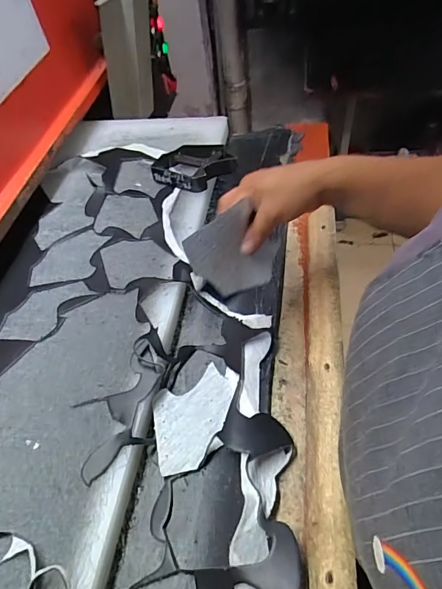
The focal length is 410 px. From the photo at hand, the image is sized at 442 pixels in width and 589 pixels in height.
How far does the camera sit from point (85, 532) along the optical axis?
0.40 metres

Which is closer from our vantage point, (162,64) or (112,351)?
(112,351)

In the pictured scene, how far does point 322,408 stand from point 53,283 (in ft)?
1.41

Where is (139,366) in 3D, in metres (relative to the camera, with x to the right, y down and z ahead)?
(-0.102, 0.091, 0.512)

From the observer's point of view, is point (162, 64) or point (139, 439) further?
point (162, 64)

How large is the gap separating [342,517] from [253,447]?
4.13 inches

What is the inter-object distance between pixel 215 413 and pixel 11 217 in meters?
0.44

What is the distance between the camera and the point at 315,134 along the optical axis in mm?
814

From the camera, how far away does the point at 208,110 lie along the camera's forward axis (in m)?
2.07

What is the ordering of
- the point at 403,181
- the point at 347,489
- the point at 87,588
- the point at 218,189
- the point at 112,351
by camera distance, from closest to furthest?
the point at 347,489
the point at 87,588
the point at 403,181
the point at 112,351
the point at 218,189

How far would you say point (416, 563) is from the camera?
190mm

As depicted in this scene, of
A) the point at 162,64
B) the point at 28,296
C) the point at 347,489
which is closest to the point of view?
the point at 347,489

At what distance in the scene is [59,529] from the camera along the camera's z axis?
0.41m

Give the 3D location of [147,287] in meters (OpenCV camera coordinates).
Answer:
(-0.107, -0.011, 0.594)

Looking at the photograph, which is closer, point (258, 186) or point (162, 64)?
point (258, 186)

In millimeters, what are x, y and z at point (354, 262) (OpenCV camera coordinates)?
(661, -158, 2024)

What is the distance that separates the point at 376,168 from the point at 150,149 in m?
0.54

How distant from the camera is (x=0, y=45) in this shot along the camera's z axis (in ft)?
2.30

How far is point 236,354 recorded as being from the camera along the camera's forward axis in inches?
21.04

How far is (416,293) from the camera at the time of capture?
247mm

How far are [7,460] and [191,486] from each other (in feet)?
0.69

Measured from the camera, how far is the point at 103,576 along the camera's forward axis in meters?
0.39

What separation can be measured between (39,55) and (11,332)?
54.2cm
